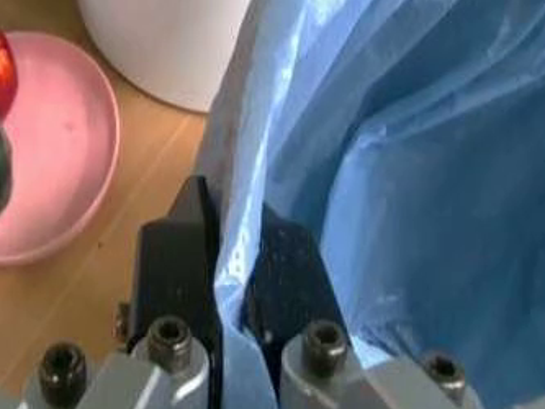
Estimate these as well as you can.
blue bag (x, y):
472,108
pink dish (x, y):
48,164
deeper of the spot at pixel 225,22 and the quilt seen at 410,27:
quilt not found
